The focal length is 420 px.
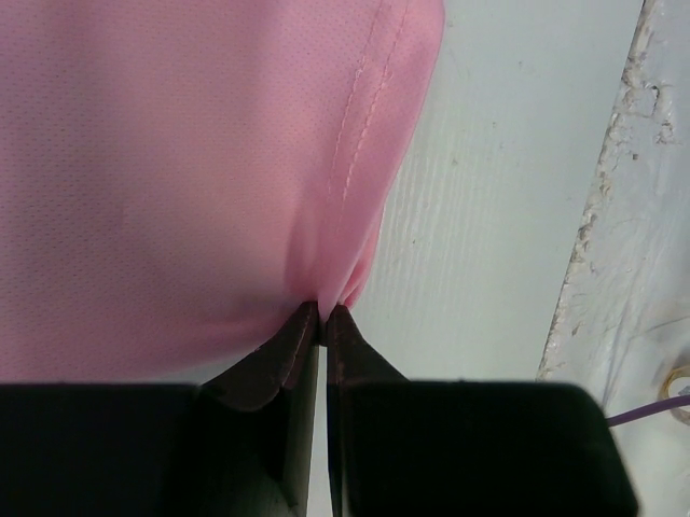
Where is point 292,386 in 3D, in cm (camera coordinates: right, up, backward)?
(-0.9, -2.3, -8.1)

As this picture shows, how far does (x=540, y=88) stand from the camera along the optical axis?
18.0 centimetres

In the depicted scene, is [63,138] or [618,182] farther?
[618,182]

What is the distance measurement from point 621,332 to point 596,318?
5.2 cm

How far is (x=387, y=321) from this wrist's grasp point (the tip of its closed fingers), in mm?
36

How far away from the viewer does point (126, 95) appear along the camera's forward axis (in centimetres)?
10.4

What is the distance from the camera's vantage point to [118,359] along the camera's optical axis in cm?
12.6

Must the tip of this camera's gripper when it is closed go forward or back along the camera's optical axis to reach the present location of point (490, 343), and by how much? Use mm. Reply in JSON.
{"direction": "forward", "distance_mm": 71}

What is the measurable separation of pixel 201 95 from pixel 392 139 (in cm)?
6.4

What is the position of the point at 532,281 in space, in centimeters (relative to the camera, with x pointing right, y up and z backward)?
(10.2, -0.9, -22.4)

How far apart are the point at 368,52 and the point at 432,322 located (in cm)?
11.5

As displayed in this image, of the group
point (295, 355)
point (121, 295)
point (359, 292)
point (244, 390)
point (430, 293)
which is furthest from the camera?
point (430, 293)

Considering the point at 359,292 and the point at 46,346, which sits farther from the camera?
the point at 359,292

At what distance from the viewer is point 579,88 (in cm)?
19.3

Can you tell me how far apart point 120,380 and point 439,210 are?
129mm

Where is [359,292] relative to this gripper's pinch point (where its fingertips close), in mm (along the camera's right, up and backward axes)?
(13, 7, -10)

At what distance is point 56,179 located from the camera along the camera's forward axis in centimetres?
10.1

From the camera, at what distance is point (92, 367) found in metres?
0.123

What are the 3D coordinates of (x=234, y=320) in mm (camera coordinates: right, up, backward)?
(-35, -18, -140)

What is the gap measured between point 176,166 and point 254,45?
0.040 meters

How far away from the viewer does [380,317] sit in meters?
0.172

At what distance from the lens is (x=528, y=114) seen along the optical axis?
18.1 centimetres

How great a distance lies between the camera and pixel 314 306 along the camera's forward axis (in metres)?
0.145

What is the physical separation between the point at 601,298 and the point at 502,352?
95 mm

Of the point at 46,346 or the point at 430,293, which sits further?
the point at 430,293

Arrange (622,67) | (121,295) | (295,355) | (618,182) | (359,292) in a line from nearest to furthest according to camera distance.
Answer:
(295,355) → (121,295) → (359,292) → (622,67) → (618,182)

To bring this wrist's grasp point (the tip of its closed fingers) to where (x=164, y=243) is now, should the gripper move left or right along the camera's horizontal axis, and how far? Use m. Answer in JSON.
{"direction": "left", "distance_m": 0.045}
